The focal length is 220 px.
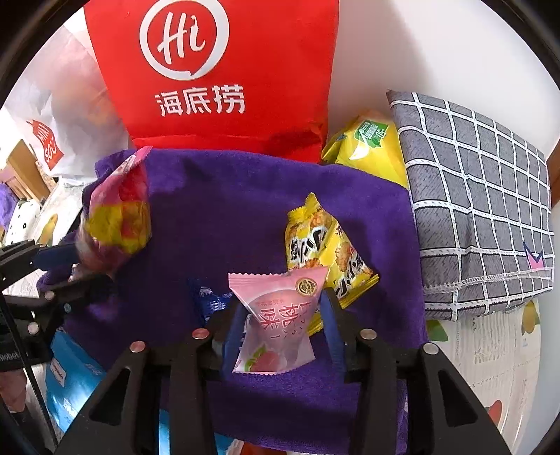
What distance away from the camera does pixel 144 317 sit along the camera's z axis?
141mm

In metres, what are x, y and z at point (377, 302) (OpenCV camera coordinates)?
(0.069, 0.048, 0.146)

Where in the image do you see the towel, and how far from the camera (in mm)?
(228, 196), 199 mm

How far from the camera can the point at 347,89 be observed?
8.20 inches

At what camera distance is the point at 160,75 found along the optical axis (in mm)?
122

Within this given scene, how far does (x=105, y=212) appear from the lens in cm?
11.8

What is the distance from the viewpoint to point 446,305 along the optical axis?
12.3cm

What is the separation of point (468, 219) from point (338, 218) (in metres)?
0.127

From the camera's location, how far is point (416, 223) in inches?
5.89

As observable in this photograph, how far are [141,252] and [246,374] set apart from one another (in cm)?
14.0

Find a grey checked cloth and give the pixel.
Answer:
(483, 196)

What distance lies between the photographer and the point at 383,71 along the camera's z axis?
0.176m

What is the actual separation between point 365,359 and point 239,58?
0.188m

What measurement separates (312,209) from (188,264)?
0.112 meters

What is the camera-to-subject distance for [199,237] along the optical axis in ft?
0.585

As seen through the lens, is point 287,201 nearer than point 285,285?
No

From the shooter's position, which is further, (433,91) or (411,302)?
(433,91)

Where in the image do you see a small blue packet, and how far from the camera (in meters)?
(210, 298), 0.128 meters

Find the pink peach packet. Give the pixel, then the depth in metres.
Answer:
(280,322), 0.100 metres

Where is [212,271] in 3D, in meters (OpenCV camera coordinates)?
(-0.057, 0.026, 0.164)

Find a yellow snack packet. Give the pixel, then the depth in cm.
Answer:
(322,245), 12.1 cm

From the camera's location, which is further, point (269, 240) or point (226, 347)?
point (269, 240)
